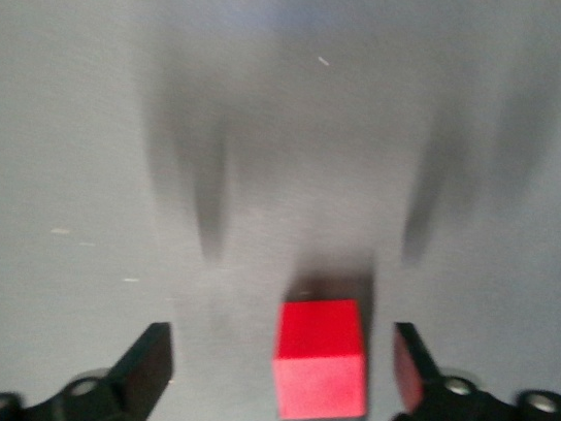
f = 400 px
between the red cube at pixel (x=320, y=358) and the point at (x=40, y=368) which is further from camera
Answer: point at (x=40, y=368)
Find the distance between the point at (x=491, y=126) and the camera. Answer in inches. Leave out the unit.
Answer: 5.7
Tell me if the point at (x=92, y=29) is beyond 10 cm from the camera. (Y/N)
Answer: Y.
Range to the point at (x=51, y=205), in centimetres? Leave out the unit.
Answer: 17.0
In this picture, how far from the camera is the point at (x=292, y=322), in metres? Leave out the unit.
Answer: 0.172
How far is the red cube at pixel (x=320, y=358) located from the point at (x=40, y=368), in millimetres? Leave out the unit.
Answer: 148
